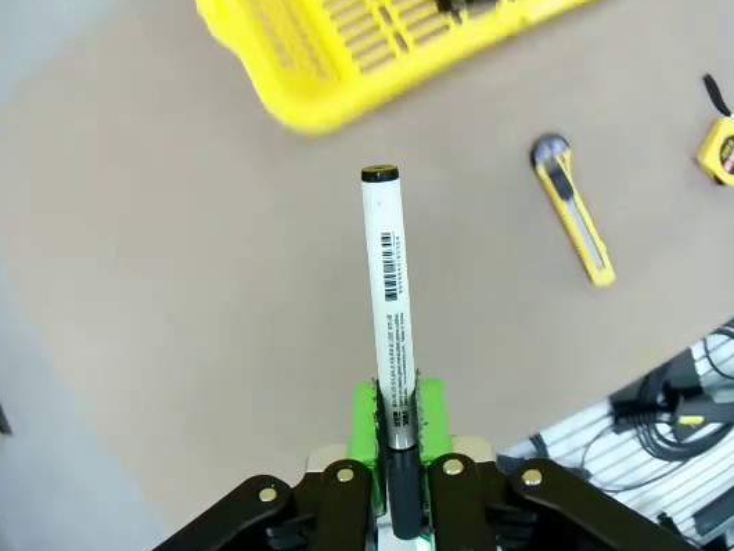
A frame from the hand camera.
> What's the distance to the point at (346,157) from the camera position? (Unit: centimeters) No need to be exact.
44 cm
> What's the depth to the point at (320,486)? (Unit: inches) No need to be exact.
4 in
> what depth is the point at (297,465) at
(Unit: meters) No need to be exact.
0.52 m
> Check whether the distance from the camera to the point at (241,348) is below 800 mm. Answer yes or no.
yes
